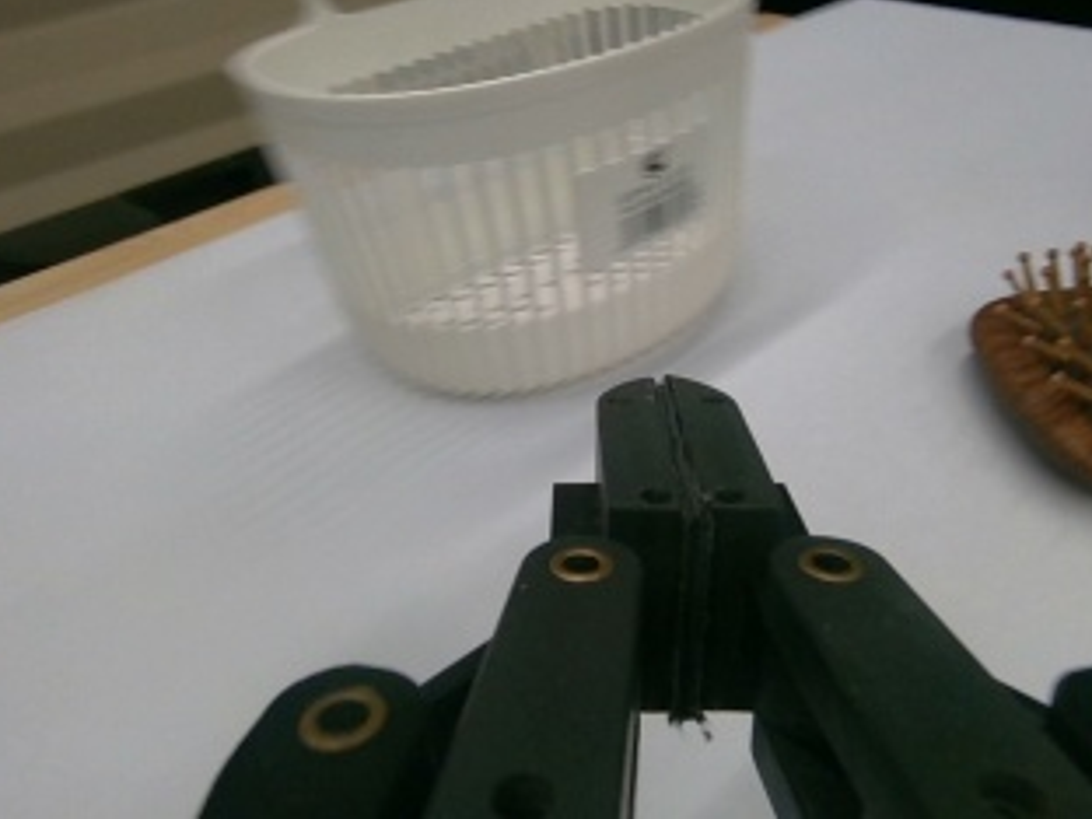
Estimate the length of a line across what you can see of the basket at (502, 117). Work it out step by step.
True span ≈ 13.6 cm
Edge pixels: (299, 187), (740, 187)
Apparent span = 740 − 299 = 441 px
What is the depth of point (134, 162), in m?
1.24
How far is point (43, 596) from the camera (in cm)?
20.7
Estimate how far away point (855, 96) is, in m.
0.42
